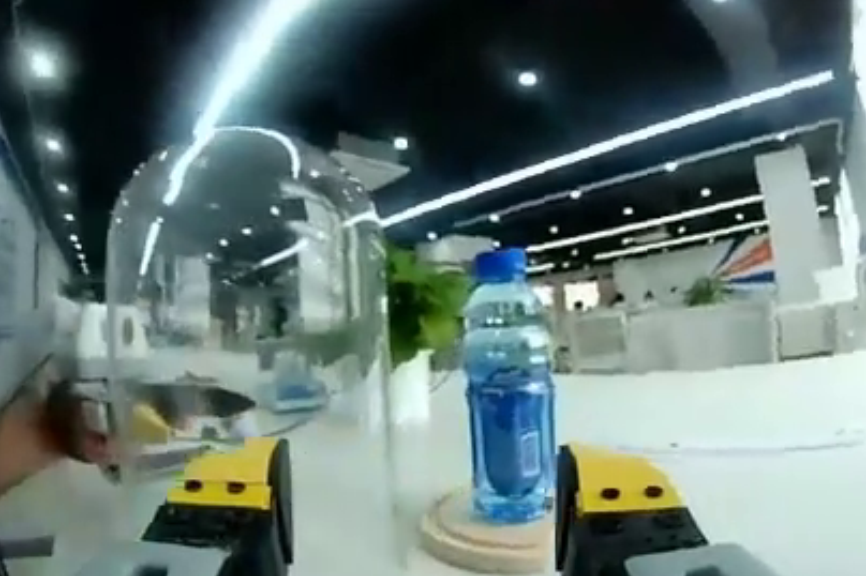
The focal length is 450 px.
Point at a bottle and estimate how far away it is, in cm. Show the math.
Pixel: (509, 380)
Endpoints: (467, 389), (551, 383)
Span in the image = √((551 - 467)² + (389 - 383)²) = 84 px
True span ≈ 6.1 cm
Distance = focal length × true span / span in the image = 450 × 6.1 / 84 = 32.7 cm
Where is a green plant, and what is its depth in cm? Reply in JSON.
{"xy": [710, 290], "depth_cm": 328.6}
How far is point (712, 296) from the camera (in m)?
3.273
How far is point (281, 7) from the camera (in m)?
2.416
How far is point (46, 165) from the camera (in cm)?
378.1
